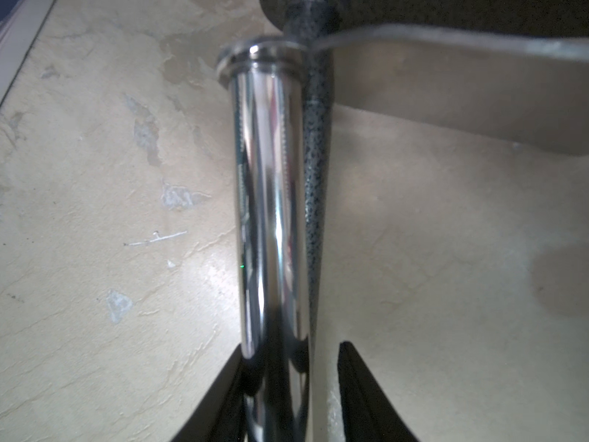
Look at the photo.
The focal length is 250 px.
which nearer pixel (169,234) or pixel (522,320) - pixel (522,320)
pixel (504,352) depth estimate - 11.2cm
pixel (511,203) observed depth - 10.9cm
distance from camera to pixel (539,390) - 11.0cm
